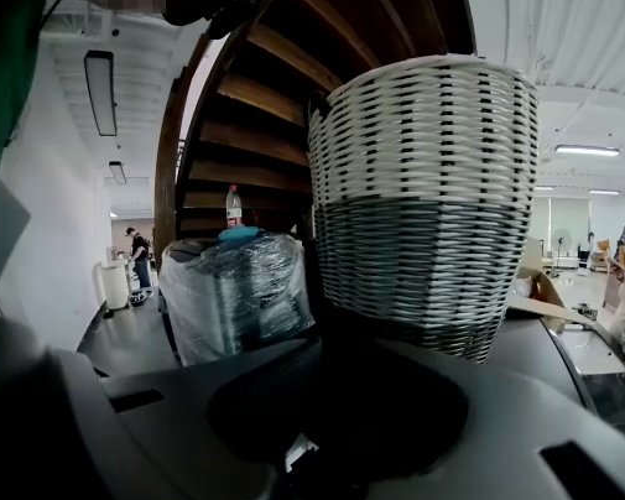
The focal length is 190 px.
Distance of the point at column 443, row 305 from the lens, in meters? 0.18 meters
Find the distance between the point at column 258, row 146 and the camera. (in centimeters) 118 centimeters
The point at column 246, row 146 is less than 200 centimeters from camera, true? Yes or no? yes
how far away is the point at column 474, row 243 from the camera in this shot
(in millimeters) 149 millimeters
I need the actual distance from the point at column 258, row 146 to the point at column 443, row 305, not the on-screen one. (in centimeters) 137 centimeters
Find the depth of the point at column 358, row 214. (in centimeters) 21 centimeters
